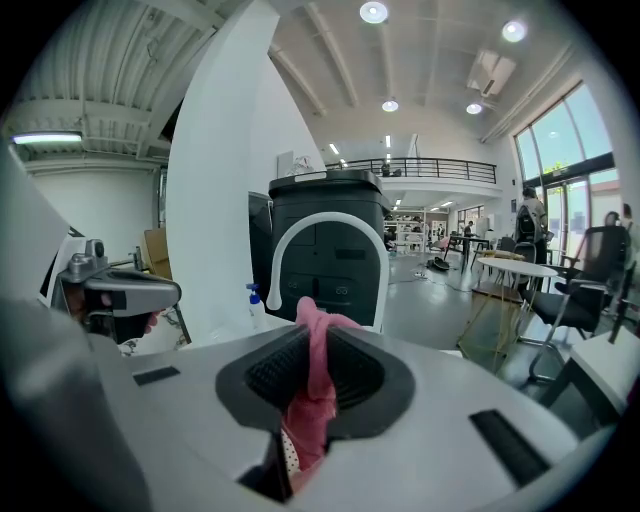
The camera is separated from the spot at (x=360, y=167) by 512.8 centimeters.
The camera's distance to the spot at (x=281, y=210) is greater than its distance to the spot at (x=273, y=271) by 40.7 centimeters.
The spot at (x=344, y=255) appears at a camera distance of 59.7 centimeters.
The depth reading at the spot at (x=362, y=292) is 60.3 centimeters.
